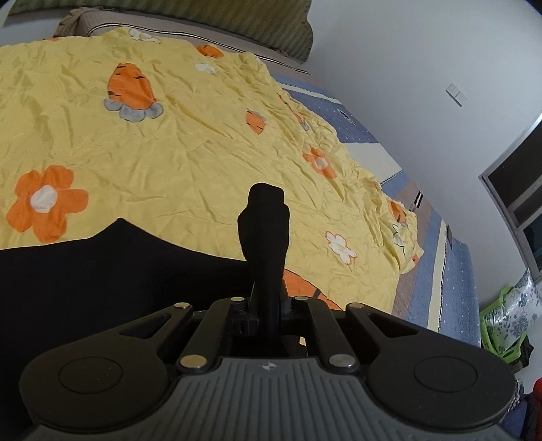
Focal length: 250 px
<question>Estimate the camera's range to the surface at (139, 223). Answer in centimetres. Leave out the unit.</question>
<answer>23.6</answer>
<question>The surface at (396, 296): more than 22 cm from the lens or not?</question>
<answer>Yes</answer>
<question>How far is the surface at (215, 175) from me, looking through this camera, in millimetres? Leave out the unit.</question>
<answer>340</answer>
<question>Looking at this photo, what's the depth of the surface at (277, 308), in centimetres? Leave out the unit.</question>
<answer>10.6</answer>
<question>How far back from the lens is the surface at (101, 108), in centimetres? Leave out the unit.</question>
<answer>28.1</answer>
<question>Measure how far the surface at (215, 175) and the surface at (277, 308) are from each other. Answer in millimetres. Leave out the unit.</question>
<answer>268</answer>
